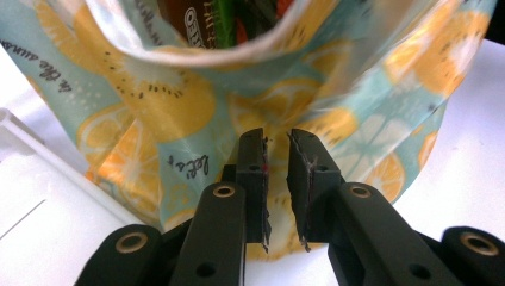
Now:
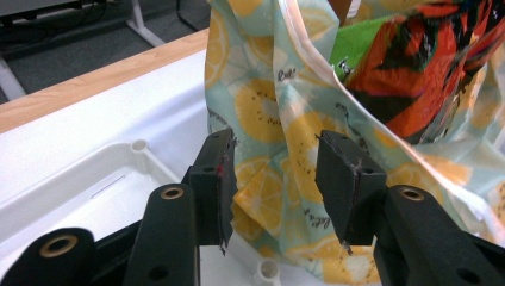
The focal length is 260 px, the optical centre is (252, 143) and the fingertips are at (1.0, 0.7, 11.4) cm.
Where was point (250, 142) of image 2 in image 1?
[96, 83]
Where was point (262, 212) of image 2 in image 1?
[144, 181]
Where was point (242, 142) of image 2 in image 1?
[82, 84]
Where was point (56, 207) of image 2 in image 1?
out of view
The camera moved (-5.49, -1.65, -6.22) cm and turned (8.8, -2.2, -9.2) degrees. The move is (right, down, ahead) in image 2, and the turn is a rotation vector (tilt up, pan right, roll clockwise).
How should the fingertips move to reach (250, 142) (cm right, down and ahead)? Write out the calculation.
In image 1: (96, 83)
Lens distortion: small
With the camera's turn undone = (96, 83) rotated by (-8.8, 2.2, 9.2) degrees = (121, 103)
Shift in x = 121 - 250 = -129 px
Pixels from centre = 121 - 252 = -131 px
Depth = (focal length × move right - pixels from centre × move ahead) / shift = (260 × (-5.49) - (-131) × (-6.22)) / (-129) = (-1427.4 - 814.82) / (-129) = -2242.22 / (-129) = 17.4 cm
Right of the camera = (x - centre x) × depth / focal length = (250 - 252) × 17.4 / 260 = -0.1 cm
Down from the camera = (y - centre y) × depth / focal length = (142 - 143) × 17.4 / 260 = -0.1 cm
From the fingertips = (right, down, depth) - fingertips = (-0.1, -0.1, 17.4) - (1.0, 0.7, 11.4) = (-1.1, -0.8, 6.0) cm
If I closed now, would that point be between the fingertips? no
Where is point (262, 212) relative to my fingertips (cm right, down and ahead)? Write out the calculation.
In image 1: (144, 181)
Lens distortion: small
With the camera's turn undone = (144, 181) rotated by (-8.8, 2.2, 9.2) degrees = (145, 204)
Shift in x = 145 - 262 = -117 px
Pixels from centre = 145 - 252 = -107 px
Depth = (focal length × move right - pixels from centre × move ahead) / shift = (260 × (-5.49) - (-107) × (-6.22)) / (-117) = (-1427.4 - 665.54) / (-117) = -2092.94 / (-117) = 17.9 cm
Right of the camera = (x - centre x) × depth / focal length = (262 - 252) × 17.9 / 260 = 0.7 cm
Down from the camera = (y - centre y) × depth / focal length = (212 - 143) × 17.9 / 260 = 4.8 cm
From the fingertips = (right, down, depth) - fingertips = (0.7, 4.8, 17.9) - (1.0, 0.7, 11.4) = (-0.3, 4.1, 6.5) cm
If I closed now, would that point be between the fingertips? no
